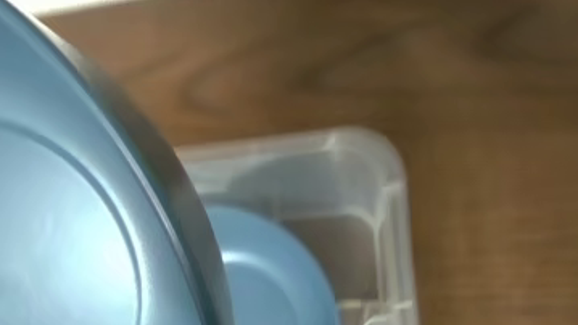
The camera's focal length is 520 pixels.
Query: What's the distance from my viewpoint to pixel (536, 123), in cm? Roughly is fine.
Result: I'd say 39 centimetres.
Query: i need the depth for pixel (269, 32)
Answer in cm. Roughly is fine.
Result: 45 centimetres.
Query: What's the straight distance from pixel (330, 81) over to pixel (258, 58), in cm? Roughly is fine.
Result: Approximately 7 centimetres.
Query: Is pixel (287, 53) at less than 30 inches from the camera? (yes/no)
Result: yes
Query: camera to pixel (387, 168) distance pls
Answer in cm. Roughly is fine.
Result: Looks like 26 centimetres.
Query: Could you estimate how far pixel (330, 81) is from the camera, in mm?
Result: 430 millimetres or so.
